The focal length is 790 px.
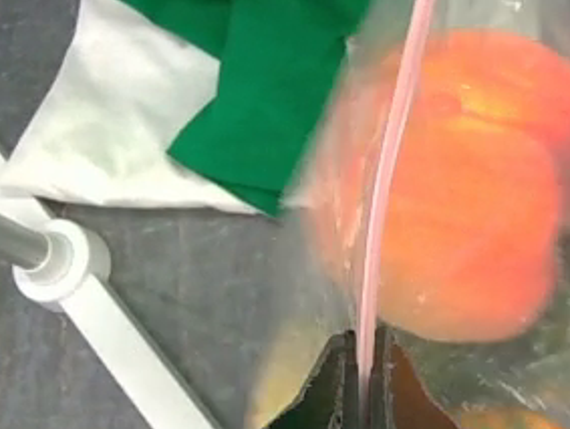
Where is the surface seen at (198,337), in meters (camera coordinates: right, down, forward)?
(-0.054, 0.079, 0.511)

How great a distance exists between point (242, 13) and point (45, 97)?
200 mm

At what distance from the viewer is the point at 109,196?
0.544 metres

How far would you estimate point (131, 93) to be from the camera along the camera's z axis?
58.0 cm

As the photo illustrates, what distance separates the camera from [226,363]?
0.499 meters

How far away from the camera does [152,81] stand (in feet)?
1.900

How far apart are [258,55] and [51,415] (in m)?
0.268

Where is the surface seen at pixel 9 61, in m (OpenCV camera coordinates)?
(-0.209, -0.116, 0.636)

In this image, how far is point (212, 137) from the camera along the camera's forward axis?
508mm

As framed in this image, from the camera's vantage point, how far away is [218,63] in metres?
0.555

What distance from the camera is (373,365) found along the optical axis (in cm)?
12.2

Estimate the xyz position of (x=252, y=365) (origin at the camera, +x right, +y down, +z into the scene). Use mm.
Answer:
(-19, 94, 493)

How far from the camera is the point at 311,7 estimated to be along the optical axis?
0.480m

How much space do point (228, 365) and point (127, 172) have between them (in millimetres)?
148

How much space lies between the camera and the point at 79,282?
521mm

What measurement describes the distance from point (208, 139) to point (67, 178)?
0.108m

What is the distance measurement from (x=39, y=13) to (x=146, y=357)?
30.3 cm

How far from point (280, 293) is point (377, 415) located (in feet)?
1.318
